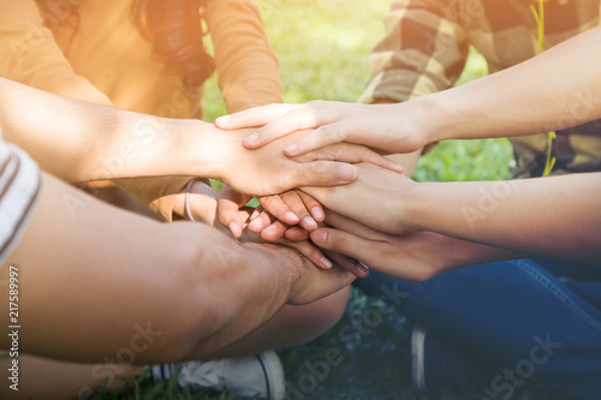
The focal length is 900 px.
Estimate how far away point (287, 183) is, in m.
1.229
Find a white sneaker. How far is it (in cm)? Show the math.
Position in the image: (231, 375)
Opposite edges: (153, 371), (283, 377)
Span in pixels = sqrt((283 - 153)^2 + (377 - 371)^2) = 130 px
Real span ≈ 19.0 cm
Distance from the camera = focal length * real span / span in pixels = 900 * 19.0 / 130 = 131.5 cm
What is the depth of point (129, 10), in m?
1.462
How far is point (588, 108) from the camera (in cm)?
122.1
